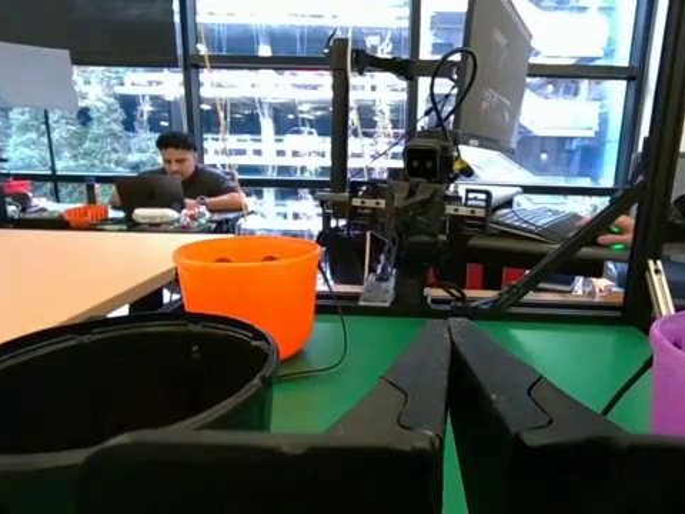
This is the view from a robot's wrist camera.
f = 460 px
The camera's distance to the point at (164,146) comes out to 2.68 m.
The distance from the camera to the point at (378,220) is 0.62 m.
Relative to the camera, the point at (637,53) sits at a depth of 3.05 m.
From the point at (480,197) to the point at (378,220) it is 0.14 m.
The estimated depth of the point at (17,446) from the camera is 0.30 m.
